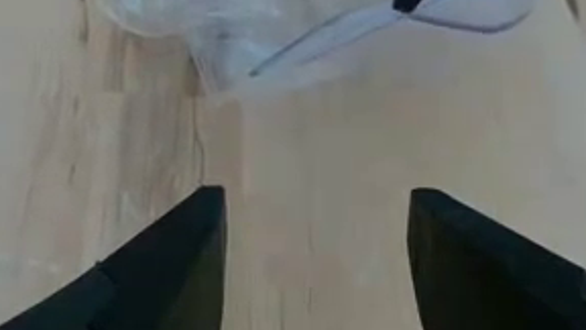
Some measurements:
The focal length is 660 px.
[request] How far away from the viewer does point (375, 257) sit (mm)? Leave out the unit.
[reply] 196
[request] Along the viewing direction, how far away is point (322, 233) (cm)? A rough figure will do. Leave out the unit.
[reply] 20
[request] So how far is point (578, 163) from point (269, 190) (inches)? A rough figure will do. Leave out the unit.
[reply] 4
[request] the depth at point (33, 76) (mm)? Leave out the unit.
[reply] 202
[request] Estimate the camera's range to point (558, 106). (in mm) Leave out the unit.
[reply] 236
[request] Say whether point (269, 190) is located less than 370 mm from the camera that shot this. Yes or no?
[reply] Yes
